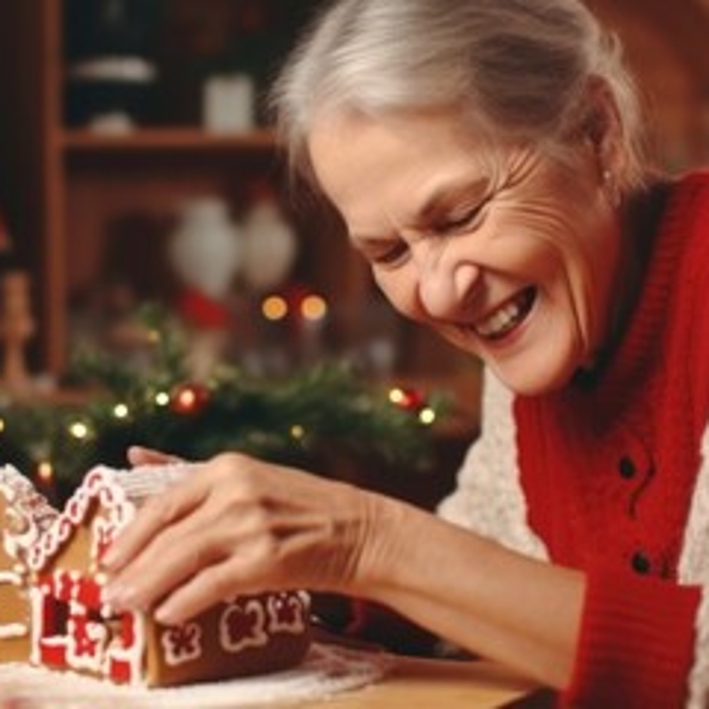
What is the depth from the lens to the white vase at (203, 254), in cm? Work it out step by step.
Edge pixels: (213, 196), (213, 299)
Actual span parallel to the image plane ≈ 18.8 cm
Span in the image = 299 − 196 = 103 px
Focal length ≈ 2090 px
Distance = focal length × actual span / span in the image = 2090 × 18.8 / 103 = 381.5 cm
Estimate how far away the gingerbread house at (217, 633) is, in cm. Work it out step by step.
Edge pixels: (31, 595), (308, 597)
Actual span parallel to the image plane ≈ 15.5 cm
Span in the image = √((308 − 31)² + (597 − 595)²) = 277 px
Distance = focal length × actual span / span in the image = 2090 × 15.5 / 277 = 116.9 cm
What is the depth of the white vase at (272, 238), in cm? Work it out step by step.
Edge pixels: (266, 198), (264, 290)
Actual span parallel to the image plane ≈ 17.1 cm
Span in the image = √((266 − 264)² + (290 − 198)²) = 92 px
Distance = focal length × actual span / span in the image = 2090 × 17.1 / 92 = 388.5 cm
